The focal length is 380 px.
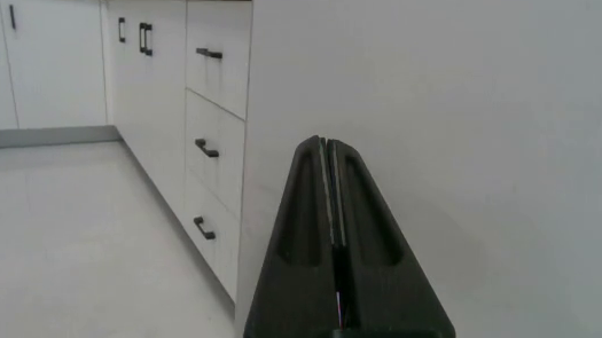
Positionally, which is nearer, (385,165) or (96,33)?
(385,165)

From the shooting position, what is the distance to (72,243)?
4.033ft

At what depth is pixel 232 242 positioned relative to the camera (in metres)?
0.823

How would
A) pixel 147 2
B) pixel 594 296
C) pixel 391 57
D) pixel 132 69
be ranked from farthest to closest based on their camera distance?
pixel 132 69 > pixel 147 2 > pixel 391 57 > pixel 594 296

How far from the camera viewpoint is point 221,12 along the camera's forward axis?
76.9cm

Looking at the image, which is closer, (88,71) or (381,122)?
(381,122)

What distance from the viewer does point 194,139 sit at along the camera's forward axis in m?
1.012

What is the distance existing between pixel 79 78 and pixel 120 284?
129.0cm

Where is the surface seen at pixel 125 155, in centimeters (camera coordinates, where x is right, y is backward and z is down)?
(-98.2, -205.7, -7.8)

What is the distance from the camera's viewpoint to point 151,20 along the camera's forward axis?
4.084 ft

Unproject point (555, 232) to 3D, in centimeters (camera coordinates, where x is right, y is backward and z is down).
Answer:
(18.0, -26.1, 4.5)

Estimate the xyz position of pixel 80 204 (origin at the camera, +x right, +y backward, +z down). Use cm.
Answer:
(-89.5, -149.1, 14.5)

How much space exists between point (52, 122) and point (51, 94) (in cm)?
14.3

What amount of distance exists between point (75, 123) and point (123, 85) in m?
0.426

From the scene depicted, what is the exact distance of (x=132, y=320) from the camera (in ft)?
3.084

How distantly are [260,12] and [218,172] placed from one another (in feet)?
1.335

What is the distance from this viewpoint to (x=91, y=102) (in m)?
1.936

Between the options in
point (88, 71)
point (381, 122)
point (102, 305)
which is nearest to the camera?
point (381, 122)

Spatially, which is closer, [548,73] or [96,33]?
[548,73]

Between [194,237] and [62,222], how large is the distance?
598 mm

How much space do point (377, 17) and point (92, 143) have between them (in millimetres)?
2300

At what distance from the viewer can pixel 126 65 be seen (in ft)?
5.352

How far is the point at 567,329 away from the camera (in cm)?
26.1
